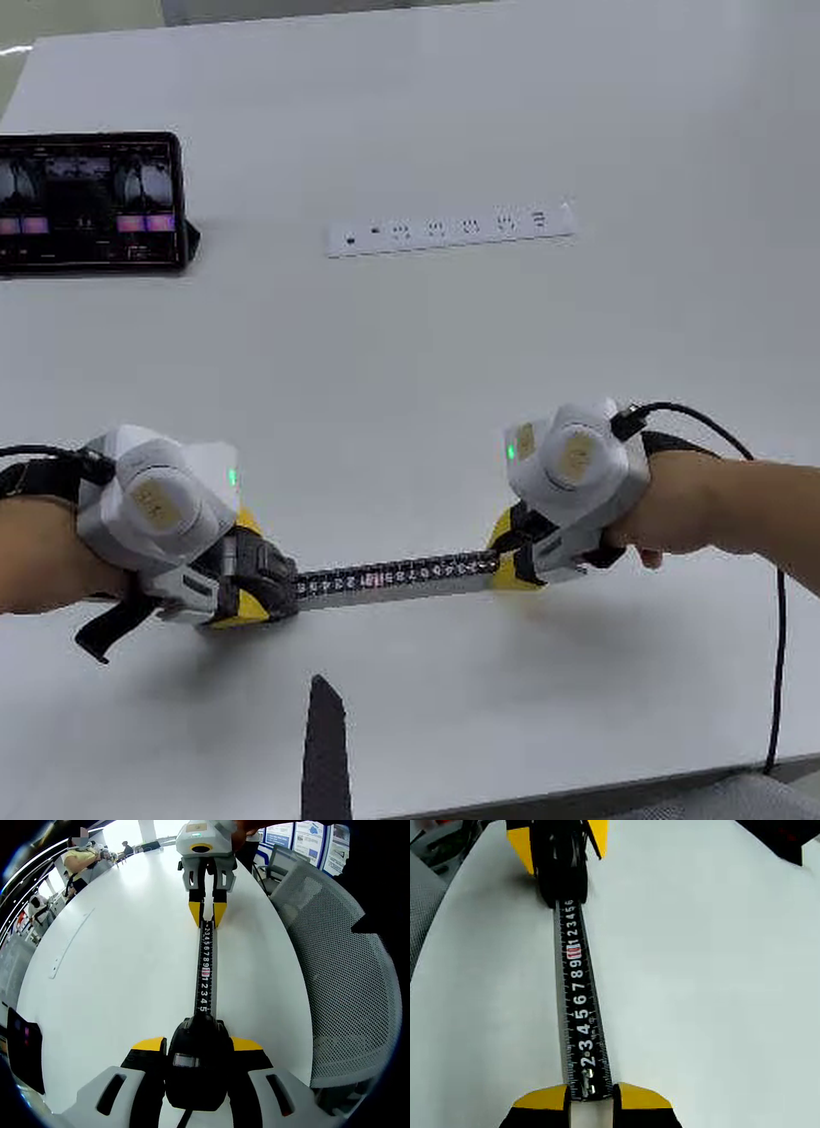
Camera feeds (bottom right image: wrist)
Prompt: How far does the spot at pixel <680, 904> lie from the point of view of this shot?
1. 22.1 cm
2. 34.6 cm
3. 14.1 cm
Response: 1

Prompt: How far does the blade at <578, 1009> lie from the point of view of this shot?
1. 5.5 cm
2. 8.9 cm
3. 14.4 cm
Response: 3

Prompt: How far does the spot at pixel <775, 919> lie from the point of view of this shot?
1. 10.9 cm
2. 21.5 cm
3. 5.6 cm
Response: 2

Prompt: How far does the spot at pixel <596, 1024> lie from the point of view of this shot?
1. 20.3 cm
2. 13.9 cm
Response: 2

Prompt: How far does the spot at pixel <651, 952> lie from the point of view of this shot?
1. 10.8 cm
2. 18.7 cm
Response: 2

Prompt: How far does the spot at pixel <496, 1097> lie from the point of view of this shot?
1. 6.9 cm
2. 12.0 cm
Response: 2

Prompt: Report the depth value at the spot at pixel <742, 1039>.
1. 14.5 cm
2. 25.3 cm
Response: 1

